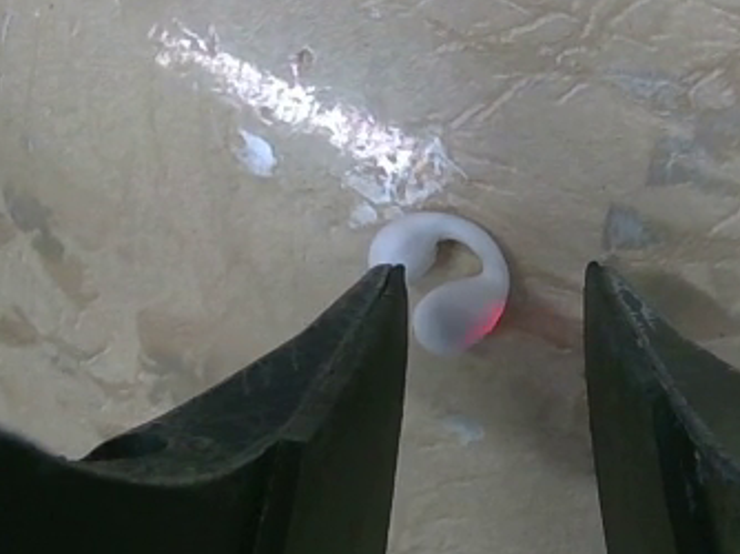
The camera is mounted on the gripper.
**Are the gripper and the white hook-shaped earbud at (444,278) aligned to within 0.39 inches?**
no

**From where this photo was taken, how far away is the white hook-shaped earbud at (444,278)? Round it.**
Around 7 inches.

